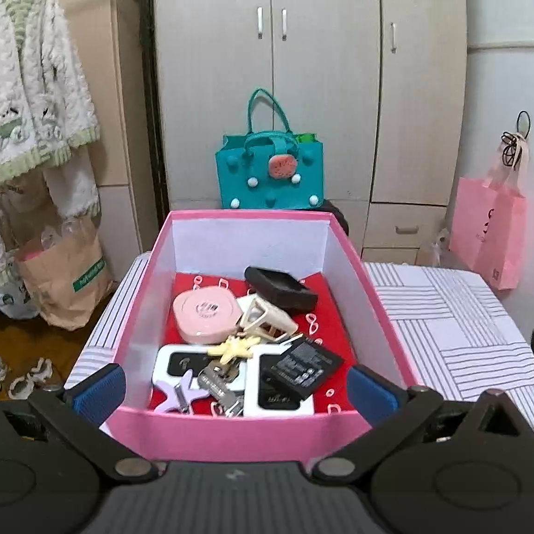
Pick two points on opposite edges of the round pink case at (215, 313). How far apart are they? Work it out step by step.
Physical span ≈ 7.3 cm
Edge pixels: (175, 322), (240, 309)
Span in the image = √((240 − 175)² + (322 − 309)²) = 66 px
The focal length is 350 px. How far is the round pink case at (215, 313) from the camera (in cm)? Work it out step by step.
Depth = focal length × physical span ÷ span in the image = 350 × 7.3 ÷ 66 = 38.7 cm
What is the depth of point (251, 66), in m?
0.910
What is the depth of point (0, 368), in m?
1.120
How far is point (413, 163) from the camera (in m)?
1.069
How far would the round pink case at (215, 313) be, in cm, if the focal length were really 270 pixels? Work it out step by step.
Depth = focal length × physical span ÷ span in the image = 270 × 7.3 ÷ 66 = 29.9 cm
